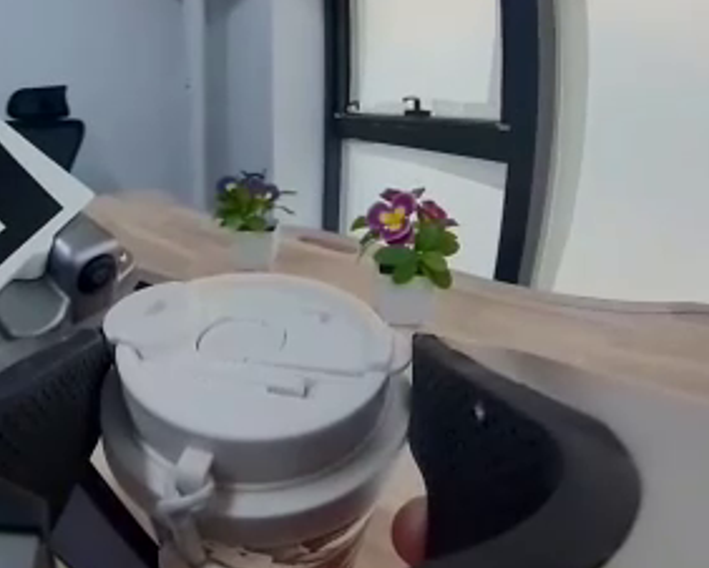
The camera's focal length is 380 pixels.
nearer of point (416, 330) and point (43, 61): Point (416, 330).
direct distance point (451, 86)–point (416, 330): 0.94 metres.
viewer distance to point (104, 71): 1.67 metres.
point (360, 69) z-depth: 1.40 metres.
